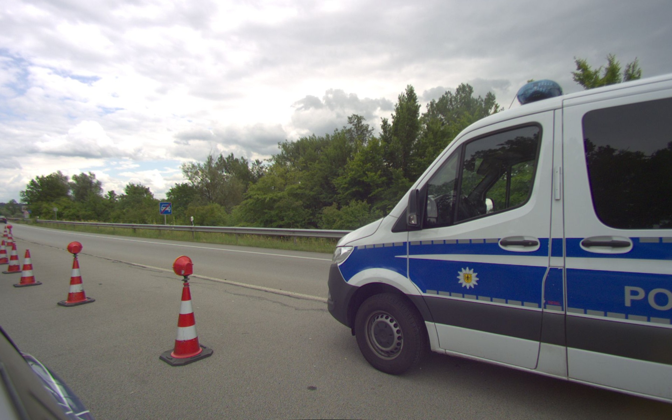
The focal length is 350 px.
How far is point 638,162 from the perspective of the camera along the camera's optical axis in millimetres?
2117

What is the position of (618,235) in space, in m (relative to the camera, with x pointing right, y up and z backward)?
(1.80, -0.16, -2.18)

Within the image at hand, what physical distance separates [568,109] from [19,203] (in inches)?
3730

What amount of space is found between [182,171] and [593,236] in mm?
55114

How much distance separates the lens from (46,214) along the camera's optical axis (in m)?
65.7

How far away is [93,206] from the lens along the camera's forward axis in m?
63.6

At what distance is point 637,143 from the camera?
2.11 metres

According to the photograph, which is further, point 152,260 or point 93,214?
point 93,214

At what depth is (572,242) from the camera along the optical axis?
7.57 ft

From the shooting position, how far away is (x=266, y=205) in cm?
2195

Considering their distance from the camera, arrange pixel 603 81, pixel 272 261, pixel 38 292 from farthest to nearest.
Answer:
pixel 272 261, pixel 38 292, pixel 603 81

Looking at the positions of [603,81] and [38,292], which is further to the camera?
[38,292]

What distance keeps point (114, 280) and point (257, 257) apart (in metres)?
4.49

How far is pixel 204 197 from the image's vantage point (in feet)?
167

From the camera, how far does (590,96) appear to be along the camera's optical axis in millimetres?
2340

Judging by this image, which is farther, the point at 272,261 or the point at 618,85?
the point at 272,261

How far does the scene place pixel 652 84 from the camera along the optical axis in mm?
2148

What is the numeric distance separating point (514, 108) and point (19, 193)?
94.4m

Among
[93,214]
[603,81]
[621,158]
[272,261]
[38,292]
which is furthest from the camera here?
[93,214]

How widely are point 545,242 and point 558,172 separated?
0.48 m

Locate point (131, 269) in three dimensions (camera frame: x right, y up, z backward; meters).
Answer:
(-5.50, -1.62, -9.62)

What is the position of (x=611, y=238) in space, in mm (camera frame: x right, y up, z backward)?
(1783, -181, -2219)

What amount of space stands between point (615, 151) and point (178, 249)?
50.5ft
